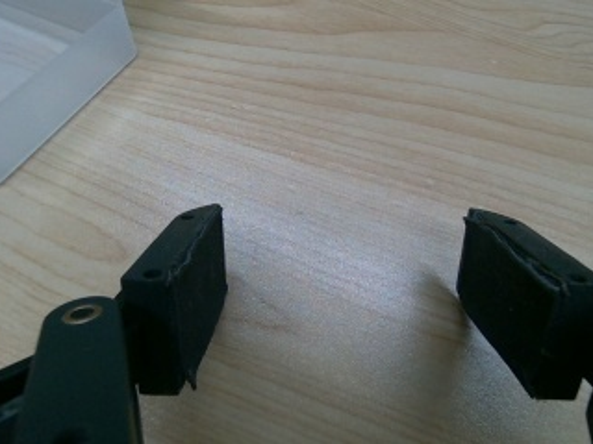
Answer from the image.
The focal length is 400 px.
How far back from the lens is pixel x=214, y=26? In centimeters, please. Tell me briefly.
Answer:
From where the picture was taken, pixel x=214, y=26 is about 16.0 centimeters away.
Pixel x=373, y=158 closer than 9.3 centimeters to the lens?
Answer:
No.
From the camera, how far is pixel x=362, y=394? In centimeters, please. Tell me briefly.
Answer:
In this image, the depth of pixel x=362, y=394 is roughly 9.5 centimeters.
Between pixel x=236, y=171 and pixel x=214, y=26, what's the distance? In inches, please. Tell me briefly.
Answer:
The estimated distance from pixel x=214, y=26 to pixel x=236, y=171 is 2.8 inches.
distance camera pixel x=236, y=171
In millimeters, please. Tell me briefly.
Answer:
Measured from the camera, pixel x=236, y=171 is 126 millimeters away.
